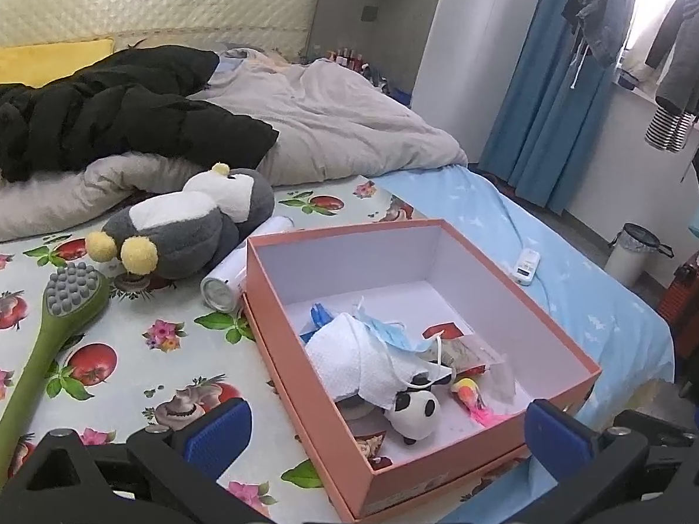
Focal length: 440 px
If you walked around to the far side and faced the camera, would the white cylinder seen at (226, 285) be on your left or right relative to the black jacket seen at (96, 109)?
=> left
If the black jacket seen at (96, 109) and the small panda plush seen at (417, 411) were packed into a tray keeping their left-to-right order from the photo, which end would the black jacket seen at (96, 109) go in, right or left?
=> left
If someone pokes the right side of the remote seen at (526, 264) from the camera's perspective, does it slide closer or farther with respect to the white cylinder seen at (226, 285)?
=> closer
With fake shallow focus locked on the nearest part of the scene, which of the small panda plush seen at (417, 411) or the remote seen at (526, 264) would look crisper?
=> the small panda plush
To keep a tool well away from the green long-handled brush seen at (32, 373), on which side of the small panda plush seen at (417, 411) should it wait, left or right in the image?
=> right
